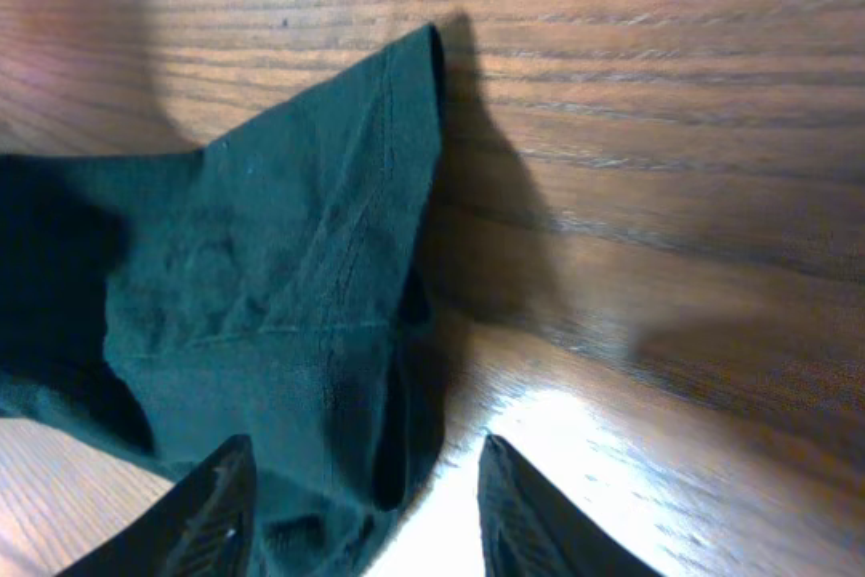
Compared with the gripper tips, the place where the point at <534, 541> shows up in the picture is lower.
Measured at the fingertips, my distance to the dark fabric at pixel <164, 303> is 13.8 centimetres.
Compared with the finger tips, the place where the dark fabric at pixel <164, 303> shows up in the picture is higher.
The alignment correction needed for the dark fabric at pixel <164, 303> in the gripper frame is 8.0 centimetres left and 2.0 centimetres down.
